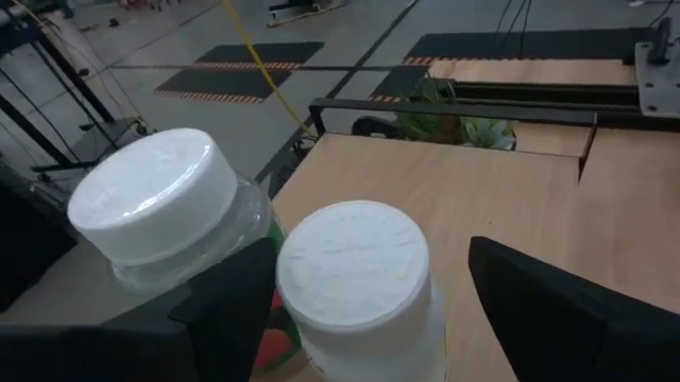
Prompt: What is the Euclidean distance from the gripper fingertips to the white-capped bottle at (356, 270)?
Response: The white-capped bottle at (356, 270) is 2.3 centimeters away.

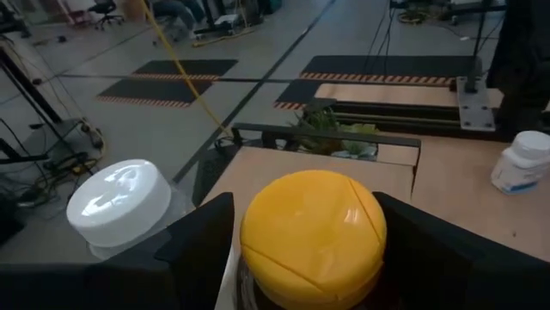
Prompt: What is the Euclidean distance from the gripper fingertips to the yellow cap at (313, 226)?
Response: The yellow cap at (313, 226) is 2.8 centimeters away.

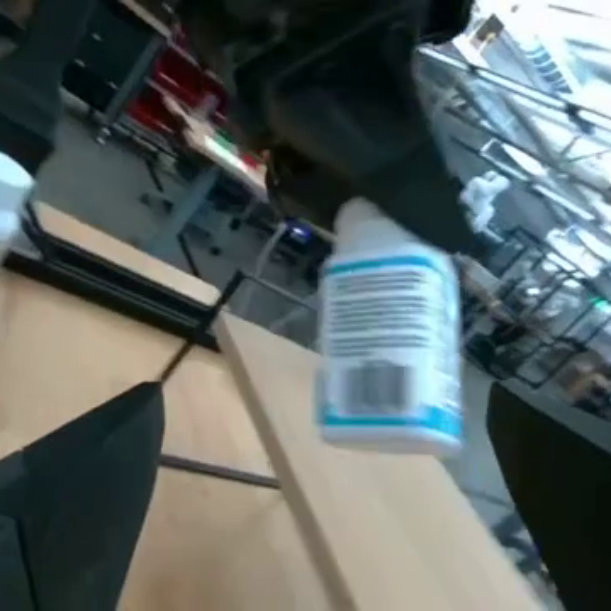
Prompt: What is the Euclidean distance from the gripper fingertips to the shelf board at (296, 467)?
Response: The shelf board at (296, 467) is 18.9 centimeters away.

